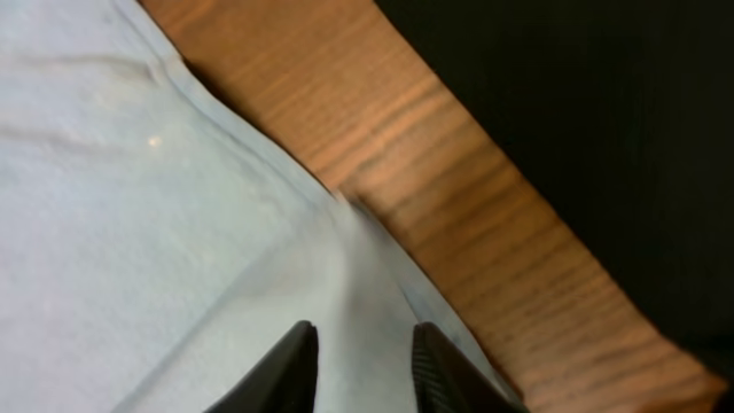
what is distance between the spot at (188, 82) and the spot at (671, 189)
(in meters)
roughly 0.203 m
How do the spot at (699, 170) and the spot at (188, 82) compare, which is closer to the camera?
the spot at (699, 170)
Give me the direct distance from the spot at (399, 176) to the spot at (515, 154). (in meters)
roughly 0.047 m
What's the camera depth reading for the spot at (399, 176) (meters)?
roughly 0.158 m
